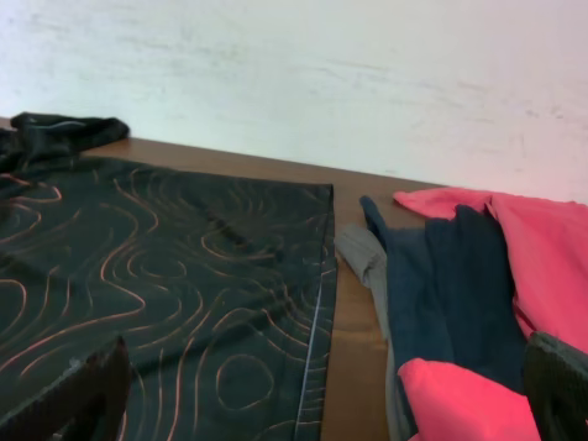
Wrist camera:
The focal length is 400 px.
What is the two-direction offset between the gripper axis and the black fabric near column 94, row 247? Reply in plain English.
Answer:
The sideways and vertical offset from the gripper's axis to the black fabric near column 94, row 247 is 215 mm left and 106 mm down.
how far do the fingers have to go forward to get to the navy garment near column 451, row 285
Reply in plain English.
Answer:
The fingertips would draw level with the navy garment near column 451, row 285 after a forward move of 242 mm.
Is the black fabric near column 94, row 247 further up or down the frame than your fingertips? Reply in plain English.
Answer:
In the frame, the black fabric near column 94, row 247 appears further up.
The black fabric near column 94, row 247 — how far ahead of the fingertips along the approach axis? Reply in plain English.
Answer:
Along the gripper's pointing direction, the black fabric near column 94, row 247 lies ahead of the fingertips by 255 mm.
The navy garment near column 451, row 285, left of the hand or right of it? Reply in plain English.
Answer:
Relative to the end effector, the navy garment near column 451, row 285 falls on the right.
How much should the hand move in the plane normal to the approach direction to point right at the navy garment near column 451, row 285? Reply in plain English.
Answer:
To center the navy garment near column 451, row 285 on the tool axis, the gripper moves 118 mm right and 138 mm down.
